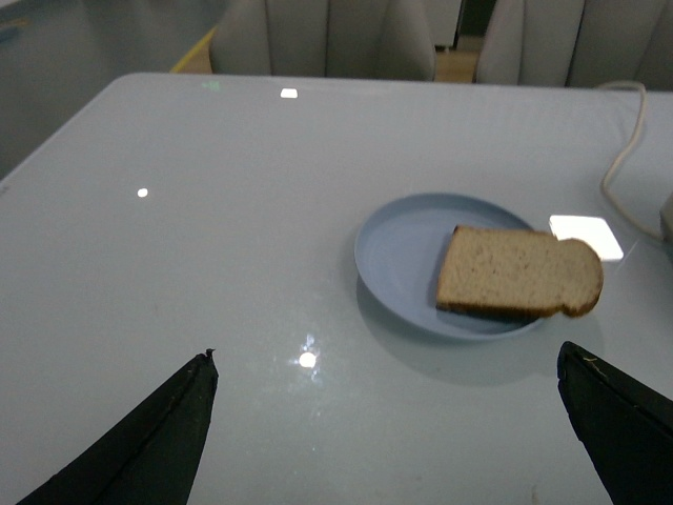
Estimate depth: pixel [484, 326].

37.4 centimeters

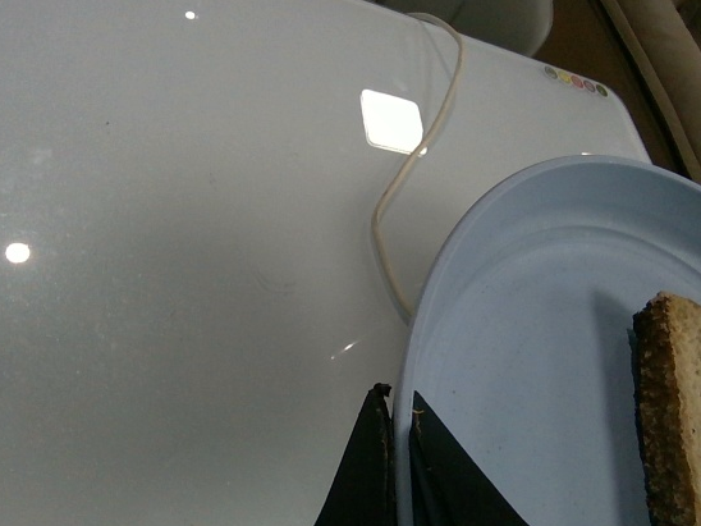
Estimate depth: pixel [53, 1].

42.8 centimeters

